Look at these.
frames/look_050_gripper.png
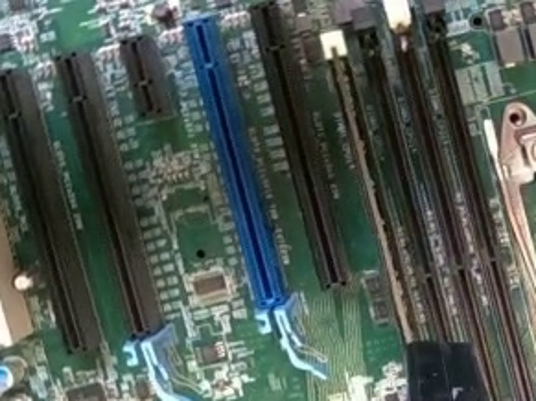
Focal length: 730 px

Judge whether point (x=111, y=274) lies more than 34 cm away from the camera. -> no
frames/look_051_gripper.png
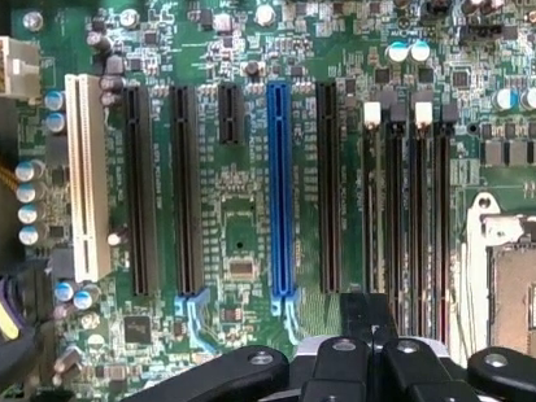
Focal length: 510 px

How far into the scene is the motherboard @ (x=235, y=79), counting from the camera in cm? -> 22.0 cm
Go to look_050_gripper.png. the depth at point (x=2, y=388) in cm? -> 24.0 cm
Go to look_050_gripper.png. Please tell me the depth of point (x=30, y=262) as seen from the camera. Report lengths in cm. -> 24.4 cm
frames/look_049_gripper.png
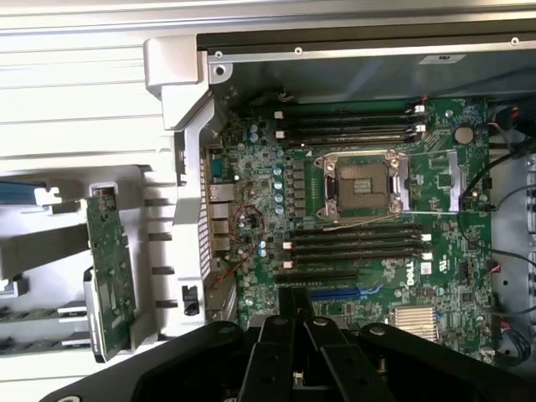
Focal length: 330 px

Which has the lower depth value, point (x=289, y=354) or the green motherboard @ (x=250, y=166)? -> point (x=289, y=354)
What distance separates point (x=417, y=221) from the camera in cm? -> 36.0 cm
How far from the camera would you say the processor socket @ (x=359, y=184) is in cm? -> 35.7 cm
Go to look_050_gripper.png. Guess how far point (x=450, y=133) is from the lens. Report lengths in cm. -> 21.6 cm
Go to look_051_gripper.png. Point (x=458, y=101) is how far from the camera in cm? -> 21.0 cm
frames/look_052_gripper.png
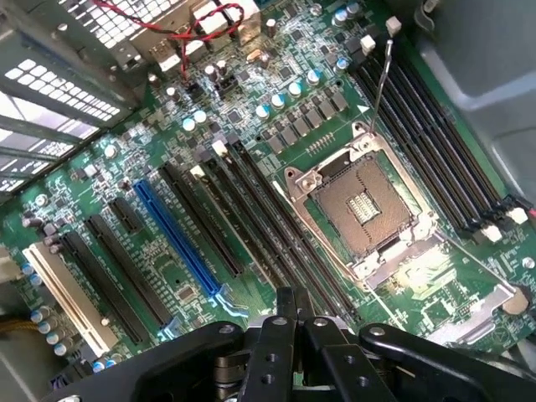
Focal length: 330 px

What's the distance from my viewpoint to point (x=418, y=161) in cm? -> 22.3 cm
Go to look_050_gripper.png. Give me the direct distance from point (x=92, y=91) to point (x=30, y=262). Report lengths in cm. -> 5.8 cm
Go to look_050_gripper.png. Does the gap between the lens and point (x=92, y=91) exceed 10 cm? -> yes
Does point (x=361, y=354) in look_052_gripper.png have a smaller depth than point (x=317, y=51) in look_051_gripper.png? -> yes
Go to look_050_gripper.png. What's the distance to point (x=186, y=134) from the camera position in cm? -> 23.4 cm
